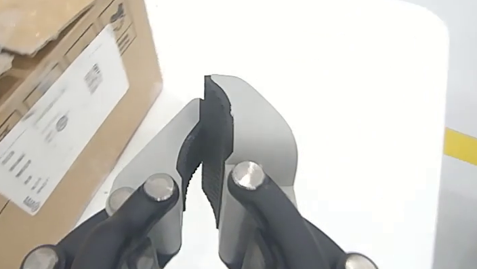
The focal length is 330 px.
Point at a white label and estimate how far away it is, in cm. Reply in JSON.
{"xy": [53, 123], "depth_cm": 22.3}
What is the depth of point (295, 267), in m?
0.07
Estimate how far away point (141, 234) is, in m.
0.08
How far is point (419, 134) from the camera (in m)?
0.34
